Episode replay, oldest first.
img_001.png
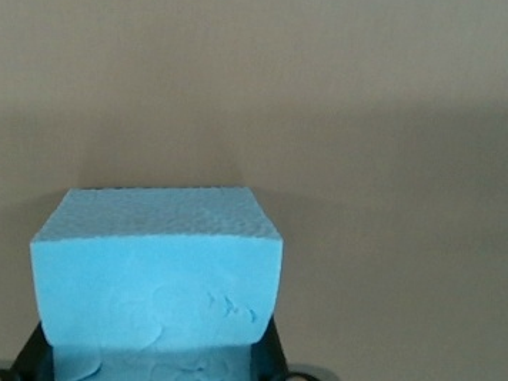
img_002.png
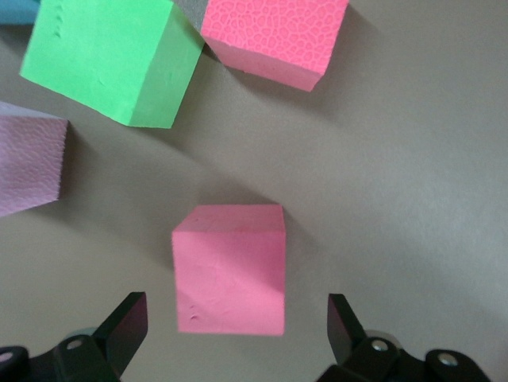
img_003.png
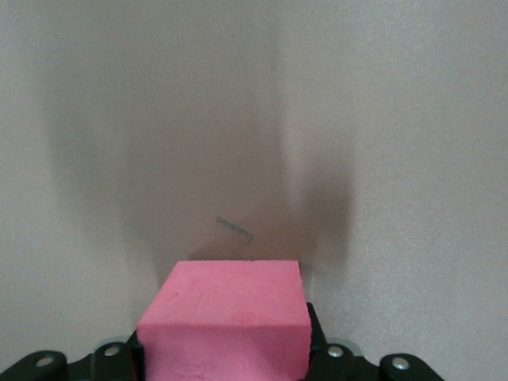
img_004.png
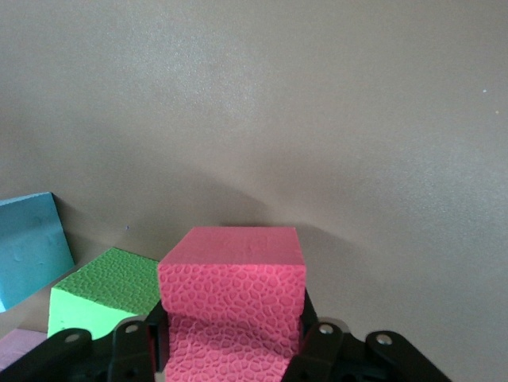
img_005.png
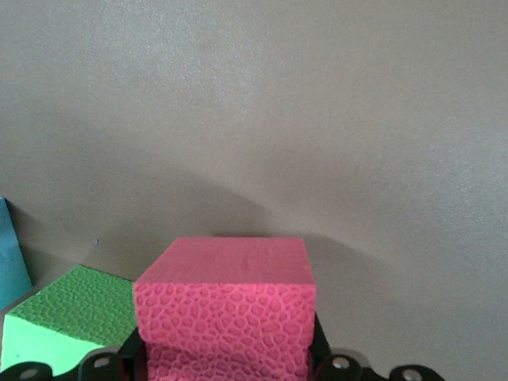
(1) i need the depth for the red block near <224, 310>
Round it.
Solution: 13cm
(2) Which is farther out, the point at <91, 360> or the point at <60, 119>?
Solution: the point at <60, 119>
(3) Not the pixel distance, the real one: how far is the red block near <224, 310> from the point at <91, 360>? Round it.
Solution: 4cm
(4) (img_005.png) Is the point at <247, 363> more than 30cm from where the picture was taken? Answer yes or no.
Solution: no
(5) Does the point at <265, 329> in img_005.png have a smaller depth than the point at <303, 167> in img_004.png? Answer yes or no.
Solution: yes
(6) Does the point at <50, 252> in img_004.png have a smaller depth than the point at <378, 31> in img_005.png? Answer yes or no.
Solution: no
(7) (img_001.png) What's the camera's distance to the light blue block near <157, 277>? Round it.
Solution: 13cm
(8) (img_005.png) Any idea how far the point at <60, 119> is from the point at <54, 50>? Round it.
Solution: 4cm
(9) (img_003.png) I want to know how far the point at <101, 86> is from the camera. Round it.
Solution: 17cm
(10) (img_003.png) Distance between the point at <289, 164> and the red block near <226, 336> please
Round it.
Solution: 8cm
